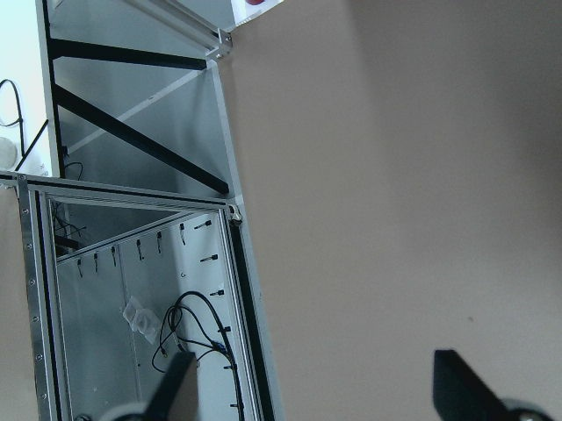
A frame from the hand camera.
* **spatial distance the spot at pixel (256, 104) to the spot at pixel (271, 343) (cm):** 26.6
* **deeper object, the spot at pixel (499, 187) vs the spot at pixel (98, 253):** spot at pixel (98, 253)
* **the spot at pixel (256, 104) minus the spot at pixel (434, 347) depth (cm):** 8.9
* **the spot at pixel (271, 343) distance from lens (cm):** 44.9
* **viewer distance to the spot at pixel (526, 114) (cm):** 33.7
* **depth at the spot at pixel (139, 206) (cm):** 87.0
